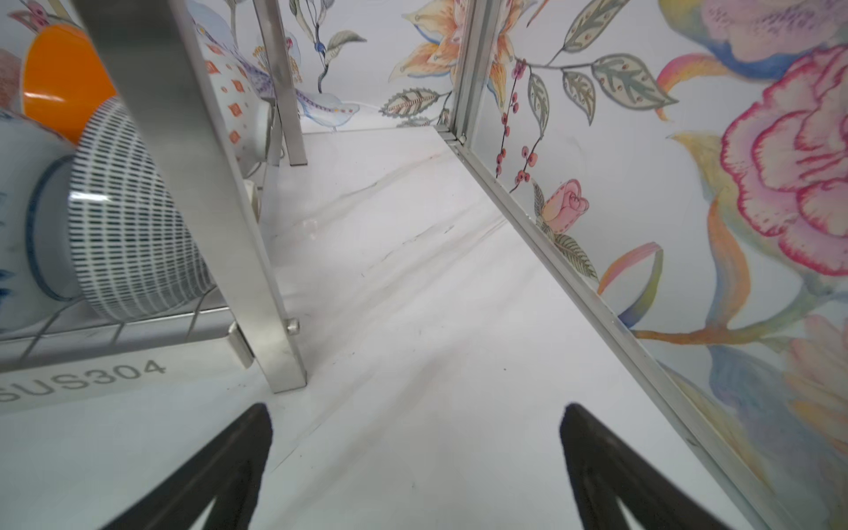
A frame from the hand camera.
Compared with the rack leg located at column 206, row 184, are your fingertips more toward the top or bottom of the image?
The fingertips are closer to the bottom edge than the rack leg located at column 206, row 184.
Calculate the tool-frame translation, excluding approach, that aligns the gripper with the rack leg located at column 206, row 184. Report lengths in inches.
Move 2.6 in to the left and 2.5 in up.
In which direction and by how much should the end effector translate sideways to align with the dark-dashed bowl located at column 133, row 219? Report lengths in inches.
Roughly 5.1 in to the left.
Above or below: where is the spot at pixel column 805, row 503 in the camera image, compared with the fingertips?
The spot at pixel column 805, row 503 appears below the fingertips in the camera image.
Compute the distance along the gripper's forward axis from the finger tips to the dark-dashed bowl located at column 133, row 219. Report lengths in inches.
Approx. 2.5 in.
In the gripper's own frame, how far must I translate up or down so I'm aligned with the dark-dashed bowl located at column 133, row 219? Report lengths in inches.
It's 1.6 in up.
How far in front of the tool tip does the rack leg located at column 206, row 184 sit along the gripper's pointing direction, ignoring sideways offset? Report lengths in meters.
Roughly 0.029 m ahead of the tips.
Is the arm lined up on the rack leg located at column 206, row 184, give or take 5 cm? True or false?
False
